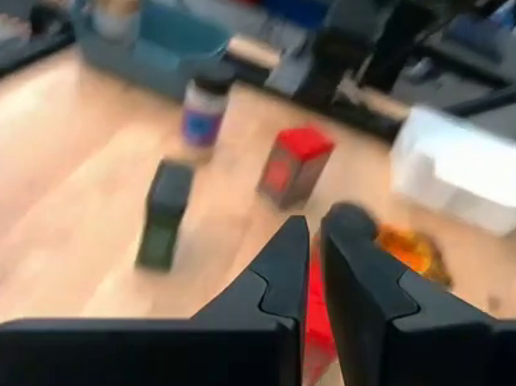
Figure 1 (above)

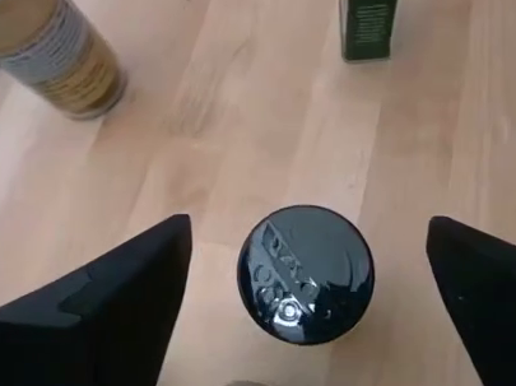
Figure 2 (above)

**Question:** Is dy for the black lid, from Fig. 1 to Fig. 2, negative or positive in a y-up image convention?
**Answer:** negative

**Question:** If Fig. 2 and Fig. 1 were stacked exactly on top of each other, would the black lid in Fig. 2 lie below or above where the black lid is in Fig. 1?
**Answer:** below

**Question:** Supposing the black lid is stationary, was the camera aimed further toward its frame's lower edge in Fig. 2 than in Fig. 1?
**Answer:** no

